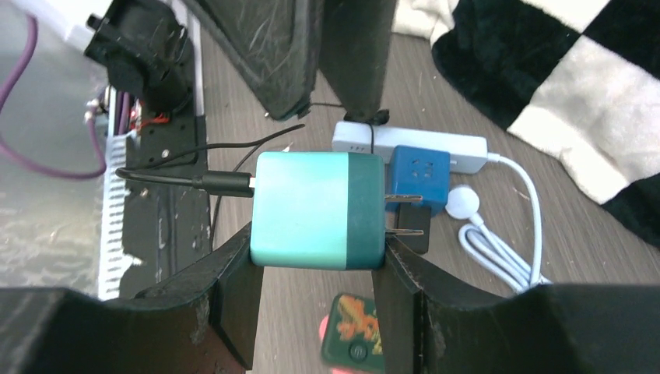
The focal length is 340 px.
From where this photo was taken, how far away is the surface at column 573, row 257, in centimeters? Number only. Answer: 37.8
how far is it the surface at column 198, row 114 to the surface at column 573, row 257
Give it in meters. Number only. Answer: 0.489
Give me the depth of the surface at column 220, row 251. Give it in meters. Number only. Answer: 0.109
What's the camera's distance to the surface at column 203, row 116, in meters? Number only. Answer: 0.445
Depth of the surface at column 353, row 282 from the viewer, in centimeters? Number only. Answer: 37.3
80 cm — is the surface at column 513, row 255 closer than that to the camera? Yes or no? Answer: yes
